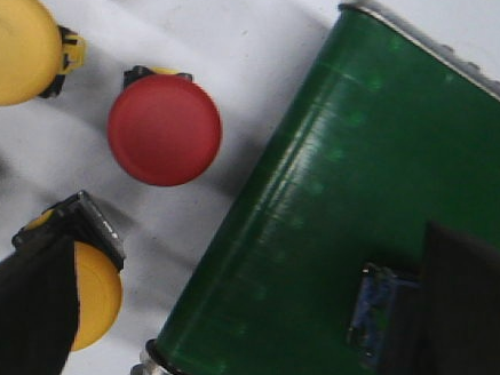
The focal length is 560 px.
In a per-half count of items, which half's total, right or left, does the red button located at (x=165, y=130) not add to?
Right
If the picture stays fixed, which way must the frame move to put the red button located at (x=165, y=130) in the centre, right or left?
Left
